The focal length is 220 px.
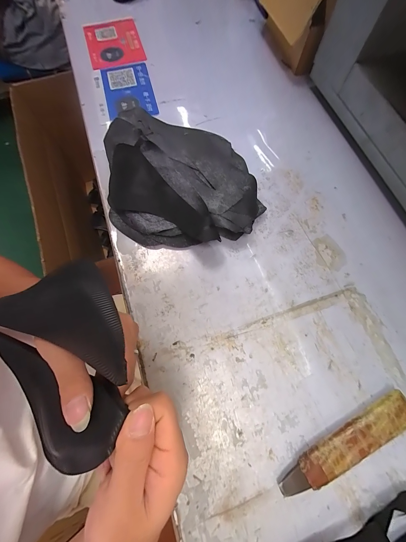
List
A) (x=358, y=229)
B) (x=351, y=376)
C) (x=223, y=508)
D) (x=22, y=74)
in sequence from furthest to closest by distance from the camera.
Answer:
(x=22, y=74)
(x=358, y=229)
(x=351, y=376)
(x=223, y=508)

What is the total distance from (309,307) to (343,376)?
0.324ft

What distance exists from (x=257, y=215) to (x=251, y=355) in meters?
0.218

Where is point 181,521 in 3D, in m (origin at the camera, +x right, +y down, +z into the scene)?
(-0.024, 0.285, 0.252)

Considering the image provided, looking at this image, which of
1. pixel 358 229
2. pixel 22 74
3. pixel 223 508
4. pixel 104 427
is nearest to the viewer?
pixel 104 427

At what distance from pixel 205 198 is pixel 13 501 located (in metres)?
0.452

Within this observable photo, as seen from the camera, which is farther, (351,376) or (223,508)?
(351,376)

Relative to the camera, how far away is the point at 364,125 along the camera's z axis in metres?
0.378

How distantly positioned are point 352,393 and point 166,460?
26.3 cm

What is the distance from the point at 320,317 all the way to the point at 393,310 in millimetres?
109

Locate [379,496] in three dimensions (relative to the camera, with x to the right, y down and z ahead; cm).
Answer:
(20.7, 26.4, 25.9)

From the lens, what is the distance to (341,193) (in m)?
0.385

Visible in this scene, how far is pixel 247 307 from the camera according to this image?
330 mm

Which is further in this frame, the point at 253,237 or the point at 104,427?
the point at 253,237

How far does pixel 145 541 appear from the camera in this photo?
15.0 centimetres

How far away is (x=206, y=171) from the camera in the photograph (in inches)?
14.20

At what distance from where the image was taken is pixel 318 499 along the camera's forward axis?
259 mm

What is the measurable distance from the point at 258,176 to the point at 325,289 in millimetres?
226

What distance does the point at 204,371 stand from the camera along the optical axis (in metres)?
0.303

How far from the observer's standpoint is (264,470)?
0.875 feet

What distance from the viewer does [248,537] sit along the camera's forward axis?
9.74 inches

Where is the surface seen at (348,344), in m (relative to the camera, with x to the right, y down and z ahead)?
(0.206, 0.104, 0.311)

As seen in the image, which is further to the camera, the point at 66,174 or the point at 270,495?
the point at 66,174
